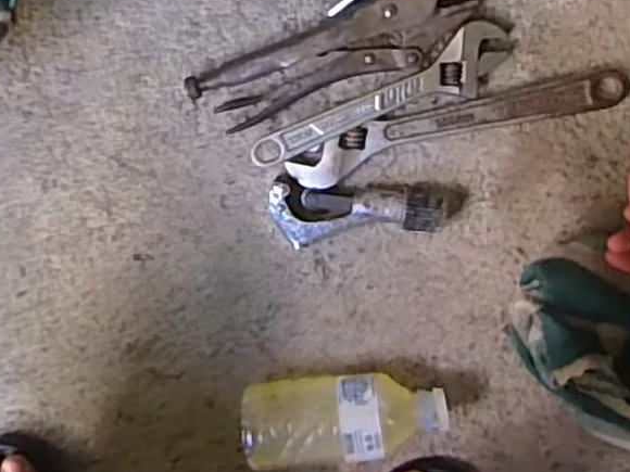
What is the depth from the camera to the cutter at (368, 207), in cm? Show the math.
Edge pixels: (267, 206), (451, 216)
Real size across the view ≈ 13.9 cm
Size in the image = √((451 - 267)² + (216 - 206)²) = 184 px
Focal length ≈ 730 px
Depth = focal length · real size / size in the image = 730 · 13.9 / 184 = 55.1 cm
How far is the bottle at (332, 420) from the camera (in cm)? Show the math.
Edge pixels: (239, 427), (449, 411)
Real size across the view ≈ 16.2 cm
Size in the image = √((449 - 239)² + (427 - 411)²) = 211 px
Depth = focal length · real size / size in the image = 730 · 16.2 / 211 = 56.0 cm
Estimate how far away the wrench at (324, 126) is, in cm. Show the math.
Edge pixels: (258, 168), (506, 30)
Real size across the view ≈ 21.0 cm
Size in the image = √((506 - 258)² + (168 - 30)²) = 284 px
Depth = focal length · real size / size in the image = 730 · 21.0 / 284 = 54.0 cm
